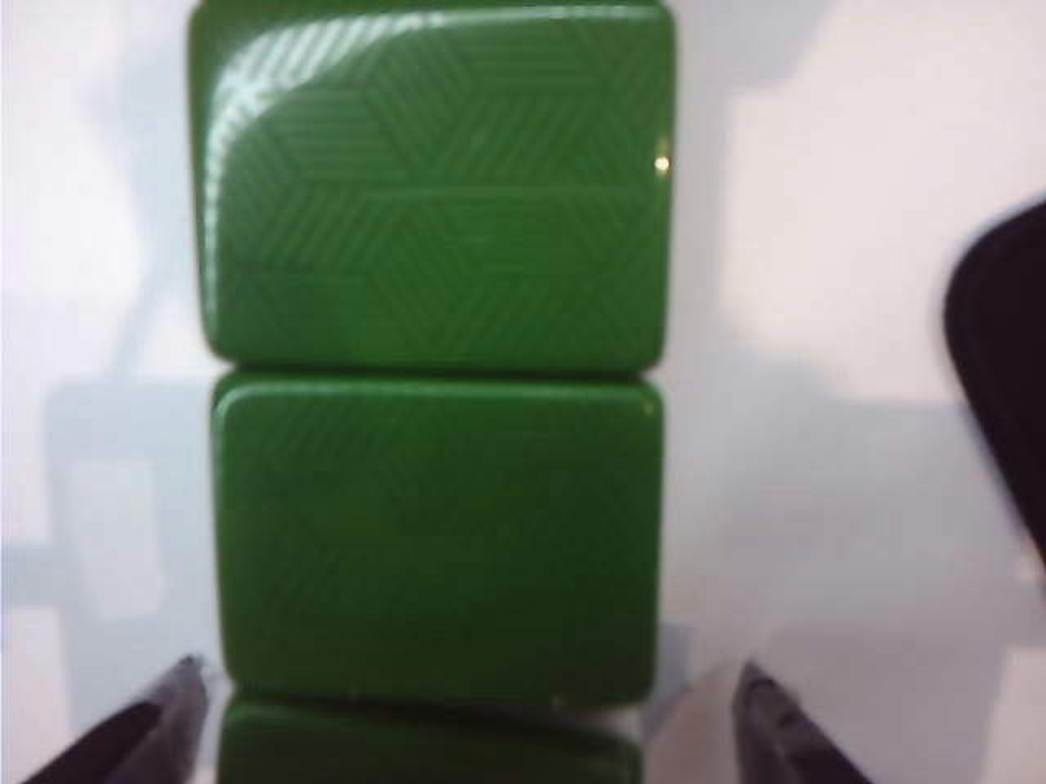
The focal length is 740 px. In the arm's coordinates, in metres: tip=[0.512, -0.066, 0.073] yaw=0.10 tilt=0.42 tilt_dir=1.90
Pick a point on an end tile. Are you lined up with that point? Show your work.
End tile: pixel (438, 541)
Spot straight below the gripper: (464, 691)
Error right in the picture ~ 0.002 m
Error up in the picture ~ 0.026 m
Picture right, in the arm's axes = (cos(yaw), sin(yaw)) = (cos(0.10), sin(0.10)) = (0.995, 0.100)
Picture up, in the arm's axes = (-sin(yaw), cos(yaw)) = (-0.100, 0.995)
Move = error right * picture right + error up * picture up = 0.002 * (0.995, 0.100) + 0.026 * (-0.100, 0.995) = (-0.001, 0.026) m
Goal = tip + move = (0.512, -0.066) + (-0.001, 0.026) = (0.511, -0.040) m
Length of the move = sqrt((-0.001)**2 + 0.026**2) = 0.026 m
Lined up (within 0.02 m)? 0.026 >= 0.02, so no
